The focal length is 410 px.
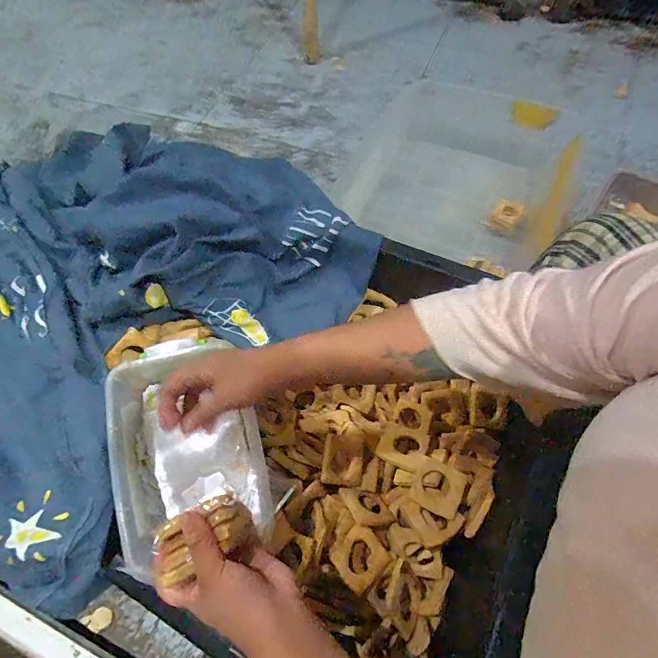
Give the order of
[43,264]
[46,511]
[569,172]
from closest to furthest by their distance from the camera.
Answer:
[46,511]
[43,264]
[569,172]

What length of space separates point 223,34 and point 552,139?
1.184 meters

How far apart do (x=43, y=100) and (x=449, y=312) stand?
162.0 centimetres

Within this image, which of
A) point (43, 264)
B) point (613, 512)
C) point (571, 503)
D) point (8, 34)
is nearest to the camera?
point (613, 512)

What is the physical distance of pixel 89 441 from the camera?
0.417 m

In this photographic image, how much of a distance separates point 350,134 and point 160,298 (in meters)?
0.959

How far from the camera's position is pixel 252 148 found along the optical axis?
3.967ft

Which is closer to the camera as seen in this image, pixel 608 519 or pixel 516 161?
pixel 608 519

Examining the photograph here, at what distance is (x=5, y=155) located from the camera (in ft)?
4.106

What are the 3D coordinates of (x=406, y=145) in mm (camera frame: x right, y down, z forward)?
(232, -552, 1221)

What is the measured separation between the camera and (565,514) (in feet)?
0.805

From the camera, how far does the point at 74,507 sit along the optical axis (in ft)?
1.335

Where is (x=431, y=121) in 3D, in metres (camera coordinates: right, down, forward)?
(0.319, -0.646, 1.258)

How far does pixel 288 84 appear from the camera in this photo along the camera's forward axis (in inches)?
52.85

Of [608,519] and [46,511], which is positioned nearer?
[608,519]

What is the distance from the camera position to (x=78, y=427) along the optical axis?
0.422 m

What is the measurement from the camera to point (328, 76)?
1.277 m

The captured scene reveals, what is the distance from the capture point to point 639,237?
45.8cm

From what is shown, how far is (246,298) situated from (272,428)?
18.3 centimetres

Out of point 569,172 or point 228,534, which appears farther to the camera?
point 569,172

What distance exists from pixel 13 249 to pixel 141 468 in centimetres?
38.2

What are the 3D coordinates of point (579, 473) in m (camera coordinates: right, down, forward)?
(0.153, 0.088, 0.247)

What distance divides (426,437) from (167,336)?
1.203ft
